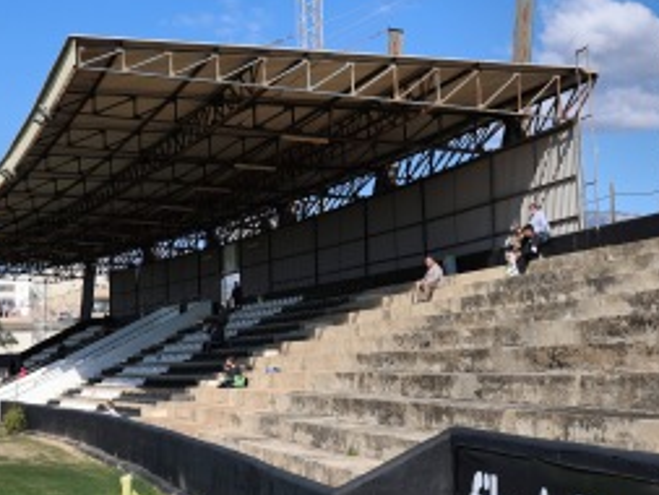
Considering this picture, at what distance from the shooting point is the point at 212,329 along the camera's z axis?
38.4 m

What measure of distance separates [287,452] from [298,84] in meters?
11.8

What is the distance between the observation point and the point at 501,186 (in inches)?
1133

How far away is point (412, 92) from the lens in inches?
1087

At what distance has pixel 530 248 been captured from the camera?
2445cm

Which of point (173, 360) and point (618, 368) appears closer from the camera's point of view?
point (618, 368)

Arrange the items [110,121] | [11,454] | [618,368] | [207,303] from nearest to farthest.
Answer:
1. [618,368]
2. [11,454]
3. [110,121]
4. [207,303]

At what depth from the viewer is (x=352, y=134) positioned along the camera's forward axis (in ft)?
103

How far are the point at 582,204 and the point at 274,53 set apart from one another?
23.8 feet

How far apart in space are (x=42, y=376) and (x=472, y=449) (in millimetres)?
37224

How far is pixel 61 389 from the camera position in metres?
43.1

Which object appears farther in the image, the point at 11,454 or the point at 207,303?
the point at 207,303

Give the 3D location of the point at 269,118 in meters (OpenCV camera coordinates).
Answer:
(-1.57, -3.39, 30.61)

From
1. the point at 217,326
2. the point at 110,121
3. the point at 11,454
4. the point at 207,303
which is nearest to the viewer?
the point at 11,454

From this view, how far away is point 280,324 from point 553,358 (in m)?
18.9

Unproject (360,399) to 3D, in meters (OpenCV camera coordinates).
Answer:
(0.47, 2.31, 17.85)

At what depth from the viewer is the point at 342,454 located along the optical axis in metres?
15.7

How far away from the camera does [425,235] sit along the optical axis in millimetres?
32412

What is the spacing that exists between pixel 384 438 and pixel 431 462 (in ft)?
14.6

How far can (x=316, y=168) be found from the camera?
120ft

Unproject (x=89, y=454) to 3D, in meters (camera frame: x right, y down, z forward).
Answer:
(-5.11, 4.40, 25.03)

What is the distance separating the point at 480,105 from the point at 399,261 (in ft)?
23.3
